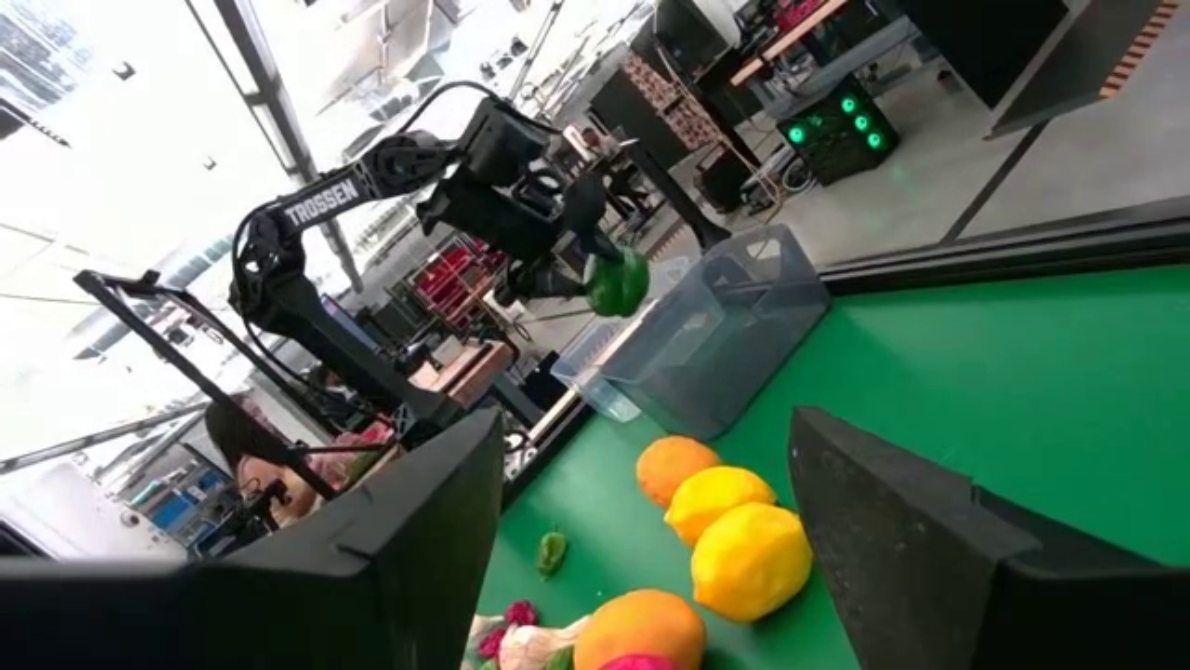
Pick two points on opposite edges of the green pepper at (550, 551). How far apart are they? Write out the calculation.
True size ~ 4.0 cm
Edges: (541, 576), (558, 533)
Size in the image = sqrt((558 - 541)**2 + (576 - 533)**2) = 46 px
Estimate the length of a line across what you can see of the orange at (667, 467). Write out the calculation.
True size ~ 5.4 cm
Edges: (642, 489), (698, 442)
Size in the image = sqrt((698 - 642)**2 + (489 - 442)**2) = 73 px
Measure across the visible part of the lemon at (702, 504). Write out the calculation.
True size ~ 6.4 cm
Edges: (668, 523), (755, 476)
Size in the image = sqrt((755 - 668)**2 + (523 - 476)**2) = 99 px
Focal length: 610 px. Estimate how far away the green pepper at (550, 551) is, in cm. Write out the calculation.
Distance = focal length * true size / size in the image = 610 * 4.0 / 46 = 53.0 cm
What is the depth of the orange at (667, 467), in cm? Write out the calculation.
Distance = focal length * true size / size in the image = 610 * 5.4 / 73 = 45.1 cm
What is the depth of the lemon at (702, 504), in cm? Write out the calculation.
Distance = focal length * true size / size in the image = 610 * 6.4 / 99 = 39.4 cm
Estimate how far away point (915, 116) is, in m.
3.339
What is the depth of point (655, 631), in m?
0.317
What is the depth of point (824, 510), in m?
0.095
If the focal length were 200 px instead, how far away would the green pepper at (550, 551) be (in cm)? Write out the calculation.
Distance = focal length * true size / size in the image = 200 * 4.0 / 46 = 17.4 cm
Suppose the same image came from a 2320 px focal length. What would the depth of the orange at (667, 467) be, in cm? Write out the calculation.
Distance = focal length * true size / size in the image = 2320 * 5.4 / 73 = 171.6 cm
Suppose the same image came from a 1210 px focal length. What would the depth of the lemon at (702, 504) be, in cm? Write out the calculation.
Distance = focal length * true size / size in the image = 1210 * 6.4 / 99 = 78.2 cm
